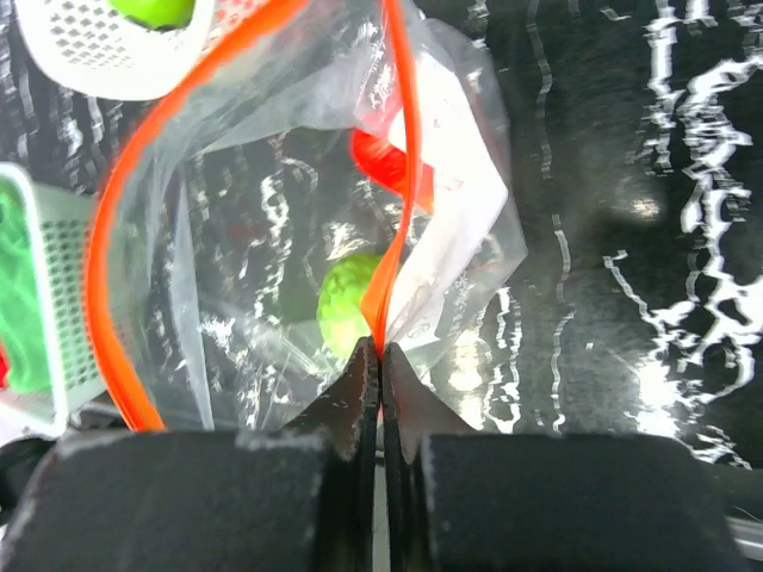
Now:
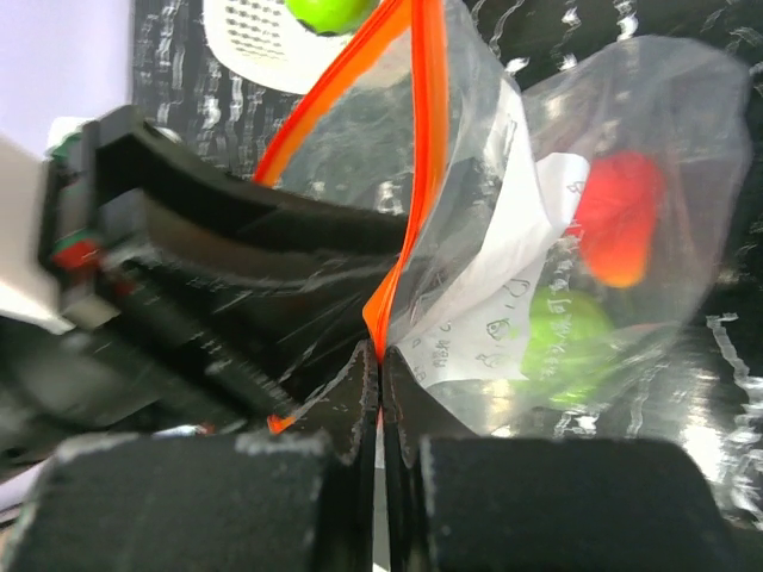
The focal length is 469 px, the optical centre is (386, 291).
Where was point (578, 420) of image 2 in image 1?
[503, 387]
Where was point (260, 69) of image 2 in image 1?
[95, 79]
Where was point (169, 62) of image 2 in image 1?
[14, 88]
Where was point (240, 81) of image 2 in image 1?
[93, 97]
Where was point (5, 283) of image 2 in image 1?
out of view
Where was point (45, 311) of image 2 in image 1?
out of view
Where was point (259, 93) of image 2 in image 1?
[117, 107]
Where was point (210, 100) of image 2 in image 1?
[69, 124]
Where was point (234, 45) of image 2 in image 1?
[65, 58]
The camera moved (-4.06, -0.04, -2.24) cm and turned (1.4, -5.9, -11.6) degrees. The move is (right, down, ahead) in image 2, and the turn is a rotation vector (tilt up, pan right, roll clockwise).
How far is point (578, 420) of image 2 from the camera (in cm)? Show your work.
Match in image 1: (503, 387)
Lens distortion: small
Corrected for the turn = (503, 387) rotated by (-1.4, 5.9, 11.6) degrees = (532, 429)
Disparity in x = 532 - 578 = -46 px
Pixels from centre = 532 - 386 = 146 px
Depth = (focal length · move right - pixels from centre · move ahead) / disparity = (469 · (-4.06) - 146 · (-2.24)) / (-46) = (-1904.14 - (-327.04)) / (-46) = -1577.1 / (-46) = 34.3 cm
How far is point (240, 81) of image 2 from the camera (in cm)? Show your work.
Match in image 1: (93, 97)
Lens distortion: small
Corrected for the turn = (93, 97) rotated by (-1.4, 5.9, 11.6) degrees = (199, 73)
Disparity in x = 199 - 240 = -41 px
Pixels from centre = 199 - 386 = -187 px
Depth = (focal length · move right - pixels from centre · move ahead) / disparity = (469 · (-4.06) - (-187) · (-2.24)) / (-41) = (-1904.14 - 418.88) / (-41) = -2323.02 / (-41) = 56.7 cm
